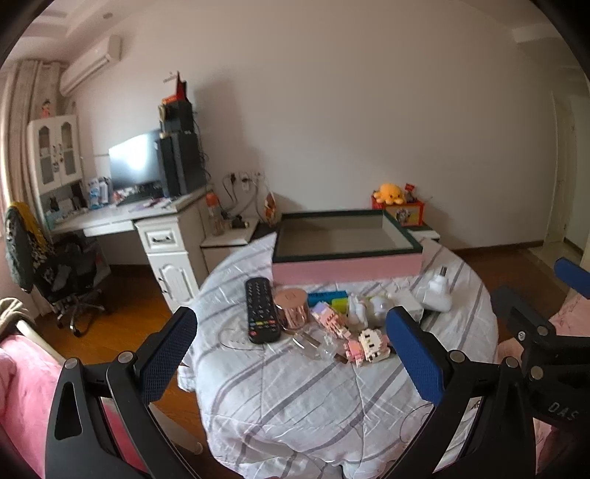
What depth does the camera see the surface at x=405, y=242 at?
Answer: In this image, the depth of the surface at x=405, y=242 is roughly 43.6 centimetres.
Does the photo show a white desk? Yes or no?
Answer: yes
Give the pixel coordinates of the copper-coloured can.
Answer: x=292, y=308
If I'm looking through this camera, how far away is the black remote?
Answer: The camera is separated from the black remote by 32.2 centimetres.
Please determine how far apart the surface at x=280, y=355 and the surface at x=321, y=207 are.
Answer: Between the surface at x=280, y=355 and the surface at x=321, y=207, the distance is 134.1 centimetres.
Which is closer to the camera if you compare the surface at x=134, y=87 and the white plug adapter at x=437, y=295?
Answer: Depth-wise, of the surface at x=134, y=87 and the white plug adapter at x=437, y=295, the nearer is the white plug adapter at x=437, y=295.
